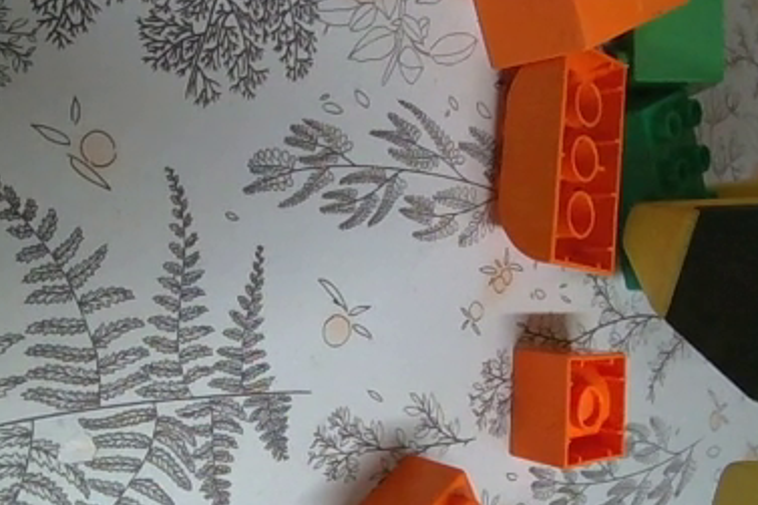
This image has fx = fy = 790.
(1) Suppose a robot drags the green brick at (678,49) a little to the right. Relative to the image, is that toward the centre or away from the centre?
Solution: away from the centre
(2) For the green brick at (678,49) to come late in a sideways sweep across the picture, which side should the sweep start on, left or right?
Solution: left
